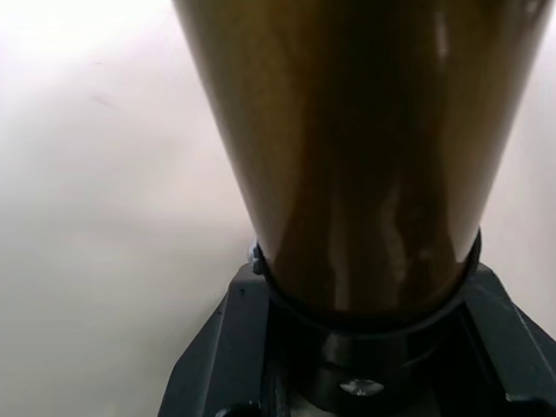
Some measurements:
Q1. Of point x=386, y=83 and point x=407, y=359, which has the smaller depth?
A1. point x=386, y=83

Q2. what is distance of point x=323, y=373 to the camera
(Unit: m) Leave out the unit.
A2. 0.07

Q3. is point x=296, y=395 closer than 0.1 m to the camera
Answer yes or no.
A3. yes

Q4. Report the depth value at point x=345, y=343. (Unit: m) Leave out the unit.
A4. 0.06

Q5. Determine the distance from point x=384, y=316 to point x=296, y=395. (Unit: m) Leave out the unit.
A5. 0.03

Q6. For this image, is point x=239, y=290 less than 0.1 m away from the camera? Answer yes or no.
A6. yes

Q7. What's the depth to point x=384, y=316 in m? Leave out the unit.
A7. 0.06

